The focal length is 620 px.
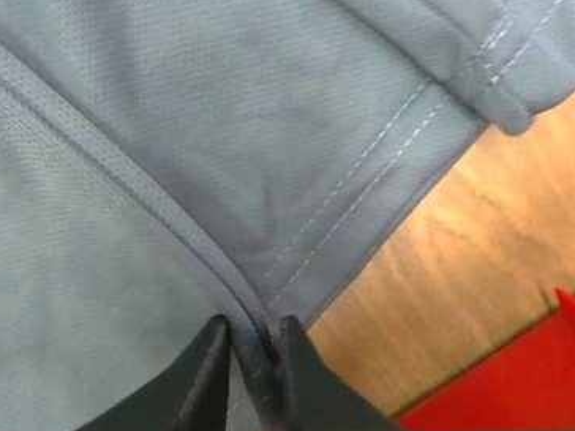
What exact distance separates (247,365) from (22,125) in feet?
0.272

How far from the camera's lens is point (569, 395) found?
15.8 centimetres

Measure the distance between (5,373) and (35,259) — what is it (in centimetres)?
3.3

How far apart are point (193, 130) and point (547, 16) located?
0.089 m

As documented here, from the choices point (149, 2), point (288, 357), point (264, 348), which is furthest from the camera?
point (264, 348)

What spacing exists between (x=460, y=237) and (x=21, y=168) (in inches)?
4.65

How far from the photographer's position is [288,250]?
0.171m

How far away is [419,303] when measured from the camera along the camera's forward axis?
0.182 metres

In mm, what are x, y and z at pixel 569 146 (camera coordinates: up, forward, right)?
(19, 177, 80)

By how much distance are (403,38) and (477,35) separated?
1.7 centimetres

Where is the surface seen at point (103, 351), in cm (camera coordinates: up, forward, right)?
(-3.6, 16.3, -4.9)

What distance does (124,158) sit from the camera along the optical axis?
14.6 centimetres

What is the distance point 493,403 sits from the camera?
0.560 feet

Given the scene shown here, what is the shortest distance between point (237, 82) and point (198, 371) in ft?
0.252

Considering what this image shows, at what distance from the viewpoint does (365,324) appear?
0.591 ft

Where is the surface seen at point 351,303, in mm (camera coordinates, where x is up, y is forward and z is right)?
(-25, 177, 18)

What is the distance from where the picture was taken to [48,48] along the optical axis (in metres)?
0.140

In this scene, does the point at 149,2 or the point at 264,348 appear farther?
the point at 264,348

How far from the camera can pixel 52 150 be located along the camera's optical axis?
0.474 feet

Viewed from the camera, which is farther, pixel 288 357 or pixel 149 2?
pixel 149 2

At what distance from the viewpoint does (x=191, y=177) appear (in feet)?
0.522

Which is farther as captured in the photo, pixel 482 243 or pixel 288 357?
pixel 482 243

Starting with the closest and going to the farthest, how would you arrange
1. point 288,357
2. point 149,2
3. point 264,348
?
point 288,357 → point 149,2 → point 264,348
